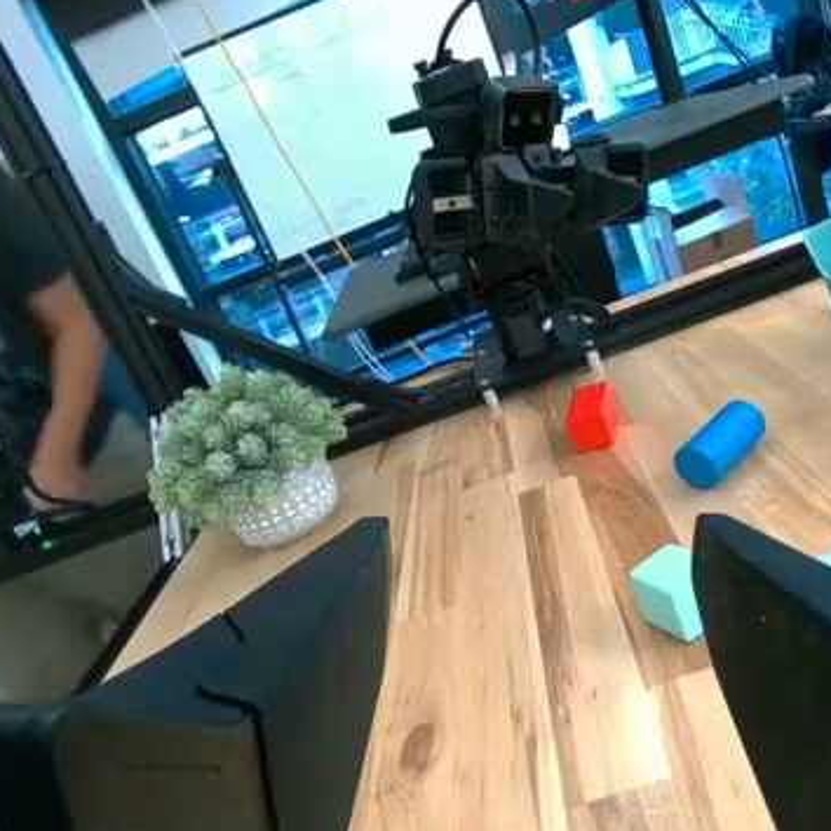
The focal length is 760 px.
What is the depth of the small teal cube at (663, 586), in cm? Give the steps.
Actual span: about 3.8 cm
Endpoints: (659, 551), (670, 633)
Span in pixels = sqrt((670 - 659)^2 + (633 - 551)^2) = 83 px
Distance from the camera = focal length * actual span / span in pixels = 760 * 3.8 / 83 = 34.8 cm
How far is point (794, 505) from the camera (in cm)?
41.8
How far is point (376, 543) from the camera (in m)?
0.096
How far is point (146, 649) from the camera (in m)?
0.546
